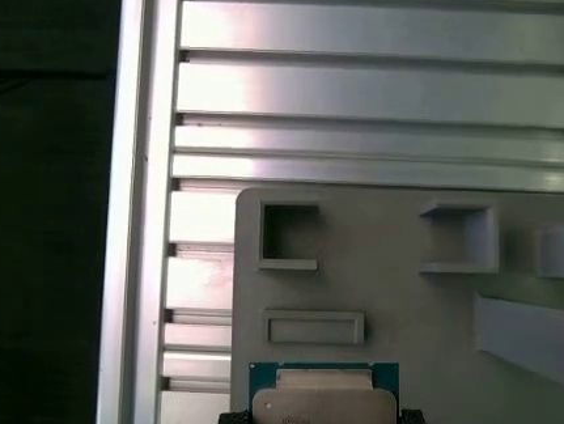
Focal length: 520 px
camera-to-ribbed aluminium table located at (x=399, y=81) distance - 32.0 centimetres
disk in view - No
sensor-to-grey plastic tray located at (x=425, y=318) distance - 29.9 centimetres
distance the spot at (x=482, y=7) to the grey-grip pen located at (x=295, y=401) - Grey-grip pen not visible
